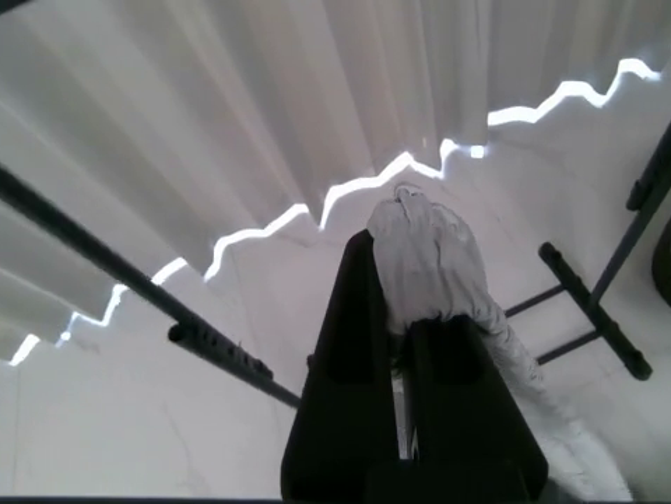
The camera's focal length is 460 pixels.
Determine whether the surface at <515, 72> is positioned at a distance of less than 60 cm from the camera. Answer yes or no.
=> no
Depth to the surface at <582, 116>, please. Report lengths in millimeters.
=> about 1446 mm
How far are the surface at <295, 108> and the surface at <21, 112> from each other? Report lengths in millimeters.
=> about 610 mm
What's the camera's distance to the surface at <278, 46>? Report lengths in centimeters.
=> about 103.9 cm
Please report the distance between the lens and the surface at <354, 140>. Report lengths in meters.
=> about 1.355 m
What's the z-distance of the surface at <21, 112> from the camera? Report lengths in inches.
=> about 36.9 in
